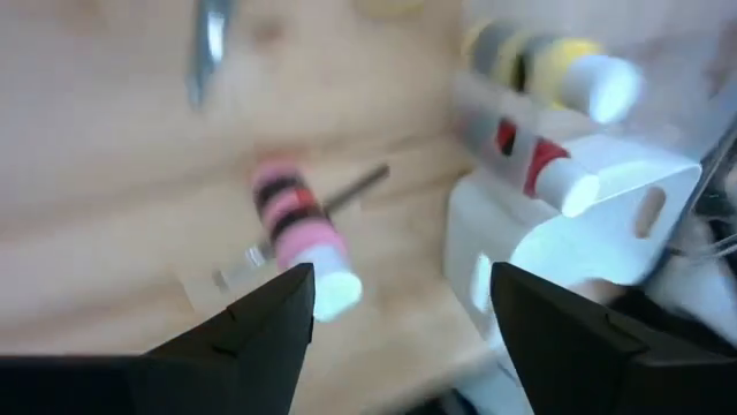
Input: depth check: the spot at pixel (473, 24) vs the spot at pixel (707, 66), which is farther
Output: The spot at pixel (707, 66)
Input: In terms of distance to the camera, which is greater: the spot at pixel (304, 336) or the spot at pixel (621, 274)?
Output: The spot at pixel (621, 274)
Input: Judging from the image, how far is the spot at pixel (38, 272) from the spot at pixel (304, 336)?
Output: Approx. 19.6 centimetres
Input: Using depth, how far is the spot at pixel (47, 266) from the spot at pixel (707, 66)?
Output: Approx. 55.9 centimetres
